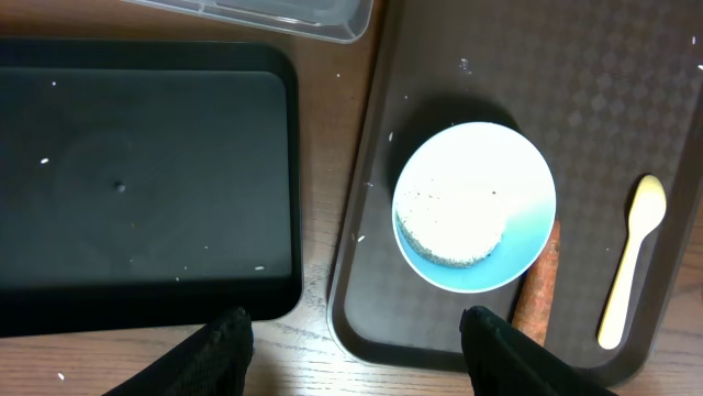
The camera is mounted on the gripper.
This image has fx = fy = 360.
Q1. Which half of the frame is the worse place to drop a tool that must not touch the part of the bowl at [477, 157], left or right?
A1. right

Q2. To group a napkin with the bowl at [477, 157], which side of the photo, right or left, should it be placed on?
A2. right

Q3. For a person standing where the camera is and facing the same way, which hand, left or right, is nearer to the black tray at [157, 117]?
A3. left

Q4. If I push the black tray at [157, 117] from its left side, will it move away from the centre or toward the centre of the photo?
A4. toward the centre

